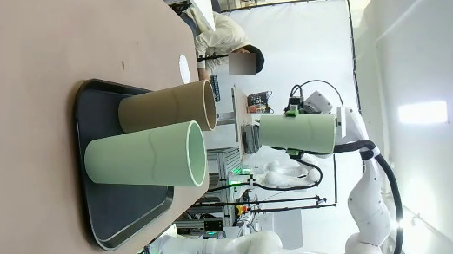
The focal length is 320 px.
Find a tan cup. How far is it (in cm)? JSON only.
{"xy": [189, 101], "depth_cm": 48.4}
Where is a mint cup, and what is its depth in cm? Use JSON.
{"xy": [165, 155], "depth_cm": 38.5}
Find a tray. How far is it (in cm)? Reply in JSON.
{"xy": [117, 210], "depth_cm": 50.9}
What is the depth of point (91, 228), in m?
0.418
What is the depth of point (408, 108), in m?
2.598
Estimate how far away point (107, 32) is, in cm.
52.0
